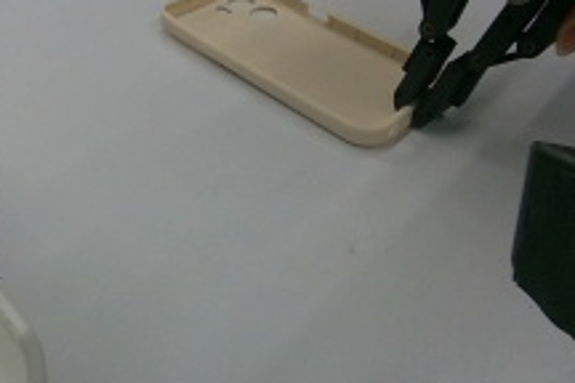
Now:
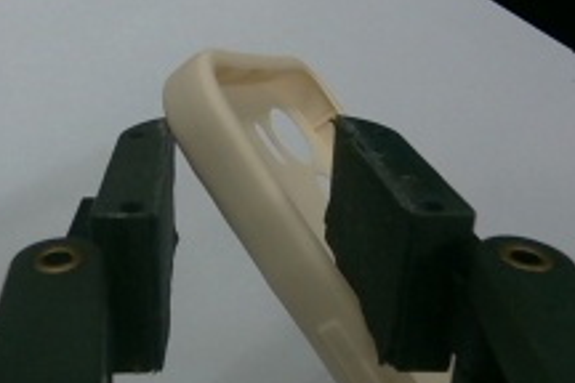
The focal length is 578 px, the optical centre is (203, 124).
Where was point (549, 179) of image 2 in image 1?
out of view
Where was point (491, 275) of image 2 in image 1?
on the gripper
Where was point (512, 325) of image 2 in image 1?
on the gripper
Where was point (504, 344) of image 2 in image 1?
on the gripper
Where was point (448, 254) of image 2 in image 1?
on the gripper
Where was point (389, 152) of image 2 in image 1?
on the gripper
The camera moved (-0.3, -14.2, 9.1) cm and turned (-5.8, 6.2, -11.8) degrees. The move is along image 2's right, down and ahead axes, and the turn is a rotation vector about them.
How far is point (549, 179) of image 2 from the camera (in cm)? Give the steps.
Same point in image 1: out of view, so can't triangulate
Depth ≈ 33.8 cm
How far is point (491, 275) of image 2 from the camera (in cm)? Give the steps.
Same point in image 1: it moves with the camera, so can't triangulate
Depth ≈ 6.8 cm
